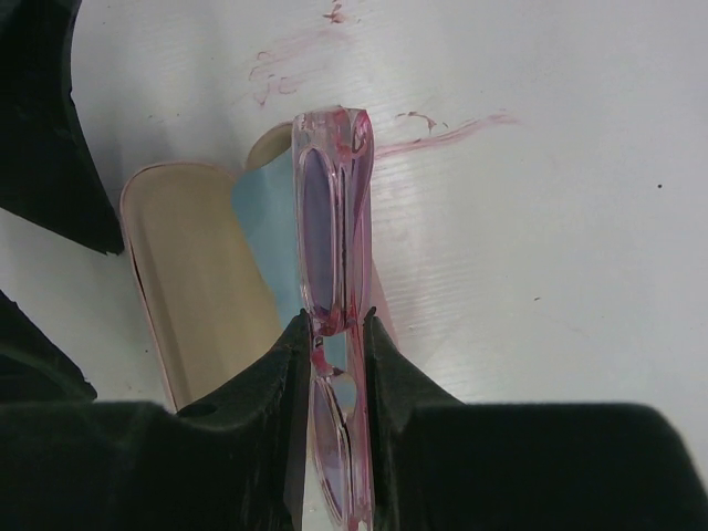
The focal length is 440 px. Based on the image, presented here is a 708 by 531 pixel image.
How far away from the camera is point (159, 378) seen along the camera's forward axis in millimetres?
234

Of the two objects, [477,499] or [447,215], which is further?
[447,215]

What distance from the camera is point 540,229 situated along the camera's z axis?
22.5 cm

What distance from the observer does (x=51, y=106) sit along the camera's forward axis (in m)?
0.174

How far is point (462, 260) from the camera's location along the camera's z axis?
226mm

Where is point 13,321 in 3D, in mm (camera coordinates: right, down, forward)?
(-105, 16, 132)

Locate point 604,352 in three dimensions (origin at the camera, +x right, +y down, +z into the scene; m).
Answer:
(0.128, 0.044, 0.222)

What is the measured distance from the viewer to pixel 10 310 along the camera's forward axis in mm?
131

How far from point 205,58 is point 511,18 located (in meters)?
0.165

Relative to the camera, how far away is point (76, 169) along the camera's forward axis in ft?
0.637

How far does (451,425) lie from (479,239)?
20.3cm

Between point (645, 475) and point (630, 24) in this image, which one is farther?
point (630, 24)

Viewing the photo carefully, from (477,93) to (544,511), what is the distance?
231 mm

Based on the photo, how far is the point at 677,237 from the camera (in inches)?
8.69

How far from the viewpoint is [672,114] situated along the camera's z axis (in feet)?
0.727

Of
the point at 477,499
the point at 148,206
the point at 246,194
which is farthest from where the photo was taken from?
the point at 246,194

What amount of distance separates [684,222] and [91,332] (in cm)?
31.9

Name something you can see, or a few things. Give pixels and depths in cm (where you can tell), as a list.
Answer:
- pink glasses (333, 221)
- white desk (575, 221): 22.4 cm
- blue cloth (260, 237): 22.9 cm
- pink case (194, 278): 22.0 cm
